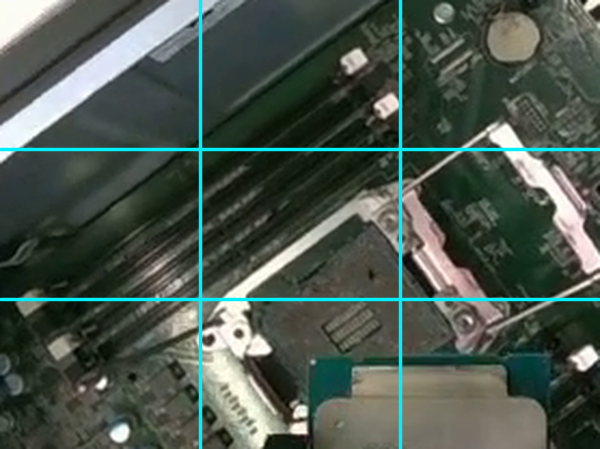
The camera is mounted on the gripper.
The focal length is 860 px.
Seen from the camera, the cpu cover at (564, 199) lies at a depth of 31.0 centimeters.
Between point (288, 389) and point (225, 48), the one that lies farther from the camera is point (288, 389).
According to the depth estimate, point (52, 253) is 33.7 centimeters from the camera.
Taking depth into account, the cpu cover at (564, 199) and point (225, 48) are 13.8 centimeters apart.
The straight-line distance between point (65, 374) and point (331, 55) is 15.7 centimeters.
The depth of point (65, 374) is 33.9 centimeters.
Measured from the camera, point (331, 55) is 32.3 centimeters away.
